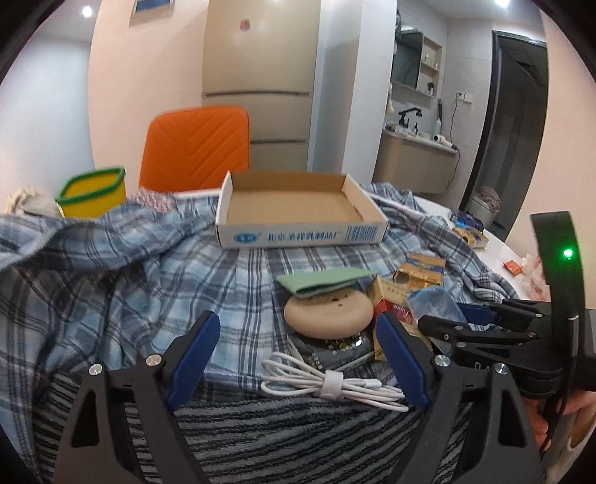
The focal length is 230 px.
Which one's further back, the spot at 190,241 or the spot at 235,201?
(A) the spot at 235,201
(B) the spot at 190,241
A
I'd like to know which is nearer the camera: the spot at 171,159 or the spot at 267,313.
(A) the spot at 267,313
(B) the spot at 171,159
A
Is the spot at 115,282 or the spot at 494,277 the nearer one?
(A) the spot at 494,277
(B) the spot at 115,282
B
what depth is the spot at 258,270 at
(A) 10.7 inches
(B) 7.0 inches
(C) 16.3 inches
A
How far are the spot at 115,282 and the spot at 235,201 from each other?
(A) 5.4 inches
(B) 10.0 inches
B
